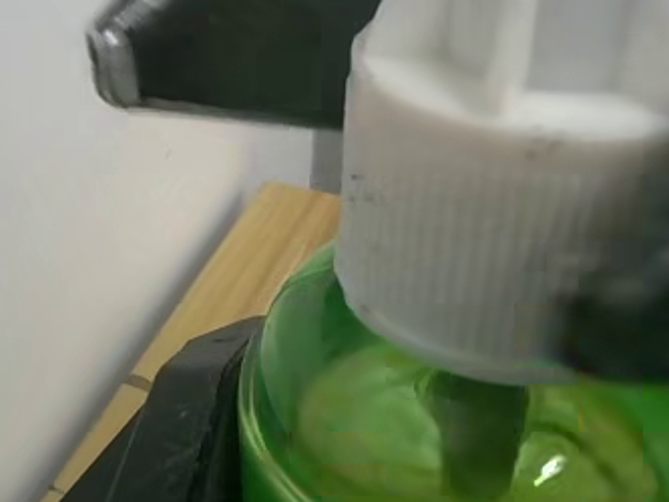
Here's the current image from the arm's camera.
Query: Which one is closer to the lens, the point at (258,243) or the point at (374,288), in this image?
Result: the point at (374,288)
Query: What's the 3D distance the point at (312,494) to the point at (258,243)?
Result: roughly 20.2 inches
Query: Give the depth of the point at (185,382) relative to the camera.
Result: roughly 2.9 inches
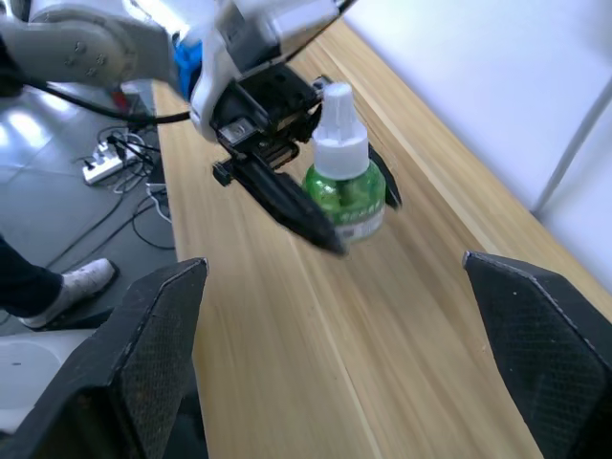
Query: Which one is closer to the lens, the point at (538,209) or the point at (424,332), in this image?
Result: the point at (424,332)
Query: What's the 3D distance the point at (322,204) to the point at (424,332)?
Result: roughly 5.7 inches
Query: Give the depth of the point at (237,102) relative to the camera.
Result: roughly 8.0 inches
